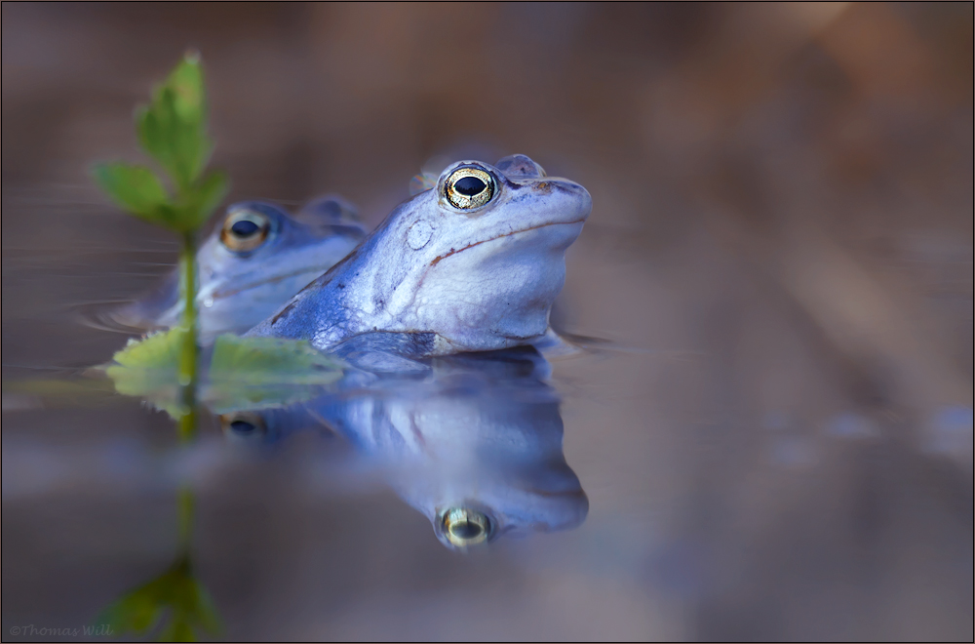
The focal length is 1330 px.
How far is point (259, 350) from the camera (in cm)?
12.4
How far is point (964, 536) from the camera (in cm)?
10.2
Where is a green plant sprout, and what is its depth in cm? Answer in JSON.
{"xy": [178, 201], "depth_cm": 9.1}
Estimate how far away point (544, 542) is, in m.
0.096
